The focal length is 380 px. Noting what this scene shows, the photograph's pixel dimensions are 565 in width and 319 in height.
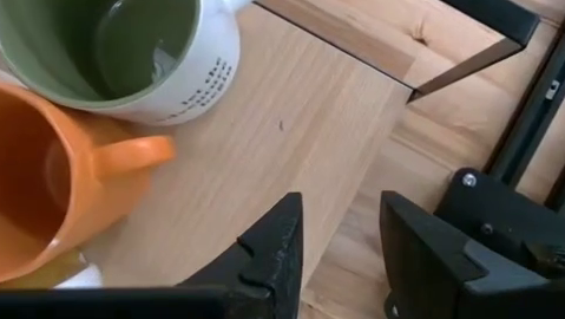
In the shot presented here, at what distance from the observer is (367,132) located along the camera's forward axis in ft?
0.82

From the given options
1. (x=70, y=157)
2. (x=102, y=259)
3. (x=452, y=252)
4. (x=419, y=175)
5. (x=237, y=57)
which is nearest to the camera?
(x=452, y=252)

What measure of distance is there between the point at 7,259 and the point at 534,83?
1.141ft

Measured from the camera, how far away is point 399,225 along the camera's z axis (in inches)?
3.37

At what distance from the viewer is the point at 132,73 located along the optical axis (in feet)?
0.87

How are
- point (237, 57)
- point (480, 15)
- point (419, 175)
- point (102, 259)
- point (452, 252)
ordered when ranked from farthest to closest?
point (419, 175), point (102, 259), point (237, 57), point (480, 15), point (452, 252)

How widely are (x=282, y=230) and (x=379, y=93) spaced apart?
0.19 meters

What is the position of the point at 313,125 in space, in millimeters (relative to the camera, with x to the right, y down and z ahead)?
(21, -22, 253)

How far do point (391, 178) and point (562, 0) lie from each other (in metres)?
0.19

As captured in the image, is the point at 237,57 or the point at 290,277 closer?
the point at 290,277

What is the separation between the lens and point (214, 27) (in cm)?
18.4

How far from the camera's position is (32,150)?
242 millimetres

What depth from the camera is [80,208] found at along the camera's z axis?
0.17 metres

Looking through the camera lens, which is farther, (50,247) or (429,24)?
(429,24)

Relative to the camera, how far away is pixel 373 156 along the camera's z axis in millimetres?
251

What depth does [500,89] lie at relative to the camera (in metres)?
0.28

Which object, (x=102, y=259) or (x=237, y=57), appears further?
(x=102, y=259)

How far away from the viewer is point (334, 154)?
0.25m

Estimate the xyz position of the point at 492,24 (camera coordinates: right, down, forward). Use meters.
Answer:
(0.066, -0.042, 0.114)

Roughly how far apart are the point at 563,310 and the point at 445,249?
0.03 m

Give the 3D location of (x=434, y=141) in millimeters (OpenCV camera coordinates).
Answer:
(119, -14, 291)

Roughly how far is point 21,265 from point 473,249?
0.594ft

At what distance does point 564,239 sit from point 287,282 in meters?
0.28
